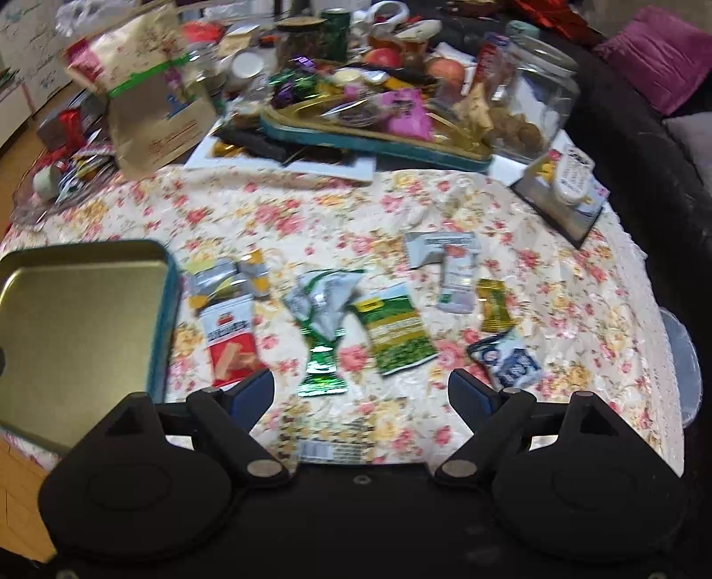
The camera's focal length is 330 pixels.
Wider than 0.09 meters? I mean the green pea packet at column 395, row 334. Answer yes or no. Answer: No
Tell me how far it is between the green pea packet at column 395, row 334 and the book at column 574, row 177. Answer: 0.303 meters
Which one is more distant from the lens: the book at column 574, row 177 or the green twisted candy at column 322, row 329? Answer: The book
